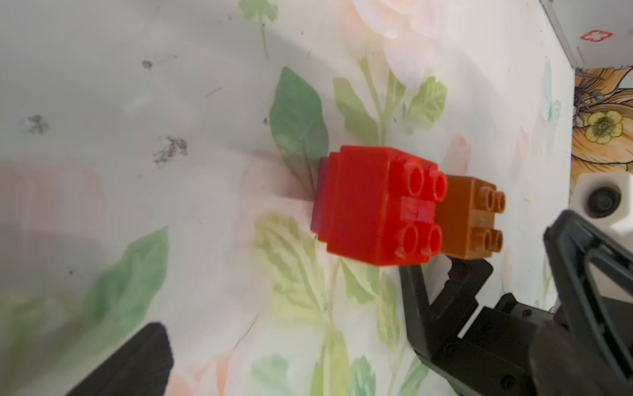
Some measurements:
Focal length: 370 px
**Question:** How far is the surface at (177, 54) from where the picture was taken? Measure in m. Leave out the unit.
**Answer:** 0.119

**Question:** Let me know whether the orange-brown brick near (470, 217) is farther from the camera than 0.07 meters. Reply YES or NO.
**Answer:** YES

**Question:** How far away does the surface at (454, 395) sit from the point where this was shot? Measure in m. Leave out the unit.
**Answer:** 0.294

